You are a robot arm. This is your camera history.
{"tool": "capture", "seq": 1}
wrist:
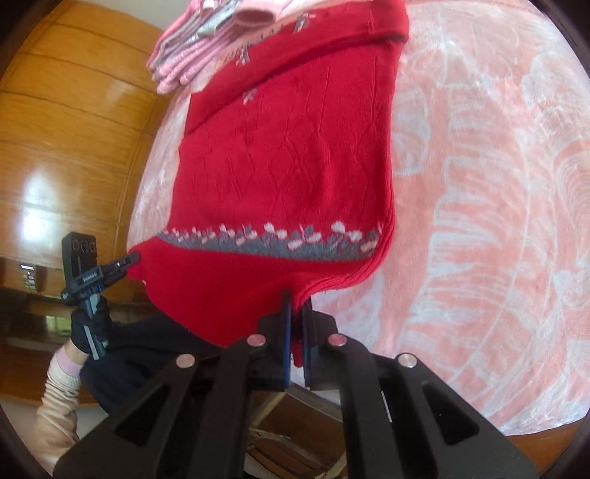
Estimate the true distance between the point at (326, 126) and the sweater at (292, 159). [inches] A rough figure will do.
2 in

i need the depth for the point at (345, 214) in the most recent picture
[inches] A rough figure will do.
7 in

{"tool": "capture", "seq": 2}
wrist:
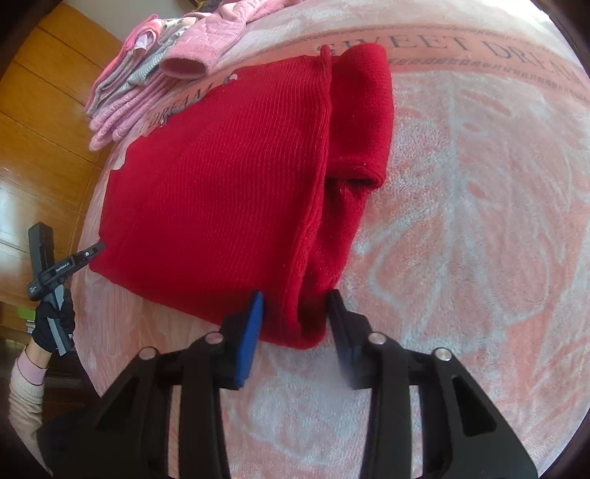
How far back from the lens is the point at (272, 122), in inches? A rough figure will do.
6 in

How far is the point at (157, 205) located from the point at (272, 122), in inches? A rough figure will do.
4 in

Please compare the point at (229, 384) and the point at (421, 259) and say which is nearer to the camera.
the point at (229, 384)

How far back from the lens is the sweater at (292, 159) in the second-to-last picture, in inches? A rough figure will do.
9 in

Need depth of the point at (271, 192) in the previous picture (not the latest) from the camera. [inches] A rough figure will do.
10 in

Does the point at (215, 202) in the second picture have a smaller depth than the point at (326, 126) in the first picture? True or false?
true

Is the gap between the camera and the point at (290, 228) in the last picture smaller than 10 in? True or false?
true

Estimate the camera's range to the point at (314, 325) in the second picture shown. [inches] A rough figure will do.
5 in

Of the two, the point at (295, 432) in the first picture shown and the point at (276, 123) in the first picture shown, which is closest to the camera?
the point at (276, 123) in the first picture shown

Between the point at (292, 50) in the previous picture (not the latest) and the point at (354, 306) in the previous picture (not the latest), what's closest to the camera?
the point at (354, 306) in the previous picture (not the latest)

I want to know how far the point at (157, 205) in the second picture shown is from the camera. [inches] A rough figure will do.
6 in

